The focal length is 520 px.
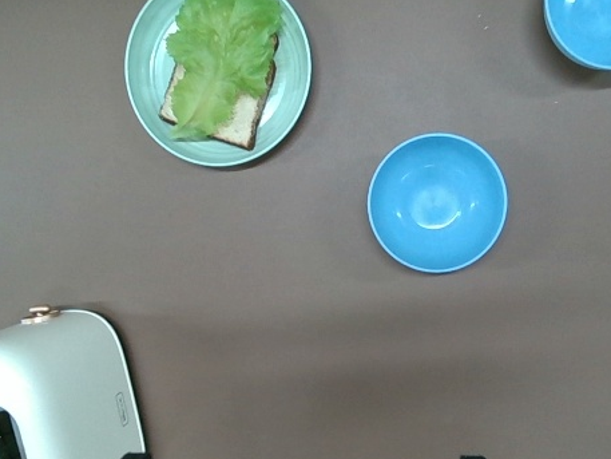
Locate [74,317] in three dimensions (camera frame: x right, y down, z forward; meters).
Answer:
(-0.255, 0.098, 0.582)

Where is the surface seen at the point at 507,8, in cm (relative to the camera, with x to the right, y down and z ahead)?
(20.5, -22.4, 52.9)

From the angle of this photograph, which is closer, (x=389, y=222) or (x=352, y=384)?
(x=389, y=222)

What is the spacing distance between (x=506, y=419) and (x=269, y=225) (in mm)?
339

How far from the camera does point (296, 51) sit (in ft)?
1.819

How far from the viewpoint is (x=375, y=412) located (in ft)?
1.862

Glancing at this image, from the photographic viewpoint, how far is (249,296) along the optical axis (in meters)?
0.586

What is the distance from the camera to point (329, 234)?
56.8 centimetres

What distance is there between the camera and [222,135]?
0.561m

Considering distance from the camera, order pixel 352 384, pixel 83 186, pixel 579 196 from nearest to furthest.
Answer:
pixel 579 196 < pixel 352 384 < pixel 83 186

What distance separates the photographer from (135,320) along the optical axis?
610mm

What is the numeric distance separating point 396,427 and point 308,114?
0.359 metres

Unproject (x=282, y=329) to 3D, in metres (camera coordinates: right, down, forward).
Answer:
(-0.025, 0.113, 0.581)

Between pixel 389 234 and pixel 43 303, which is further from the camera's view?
pixel 43 303

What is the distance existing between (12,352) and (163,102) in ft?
0.935

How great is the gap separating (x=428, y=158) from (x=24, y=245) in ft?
1.553

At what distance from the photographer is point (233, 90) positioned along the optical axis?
1.798 feet

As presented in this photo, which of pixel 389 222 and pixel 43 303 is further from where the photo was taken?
pixel 43 303

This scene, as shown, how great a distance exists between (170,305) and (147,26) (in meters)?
0.302

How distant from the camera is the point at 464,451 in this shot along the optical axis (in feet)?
1.813

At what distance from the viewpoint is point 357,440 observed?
57.2 cm

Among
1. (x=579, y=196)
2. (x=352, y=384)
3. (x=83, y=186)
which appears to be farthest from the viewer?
(x=83, y=186)

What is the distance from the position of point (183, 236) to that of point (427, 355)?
303 mm
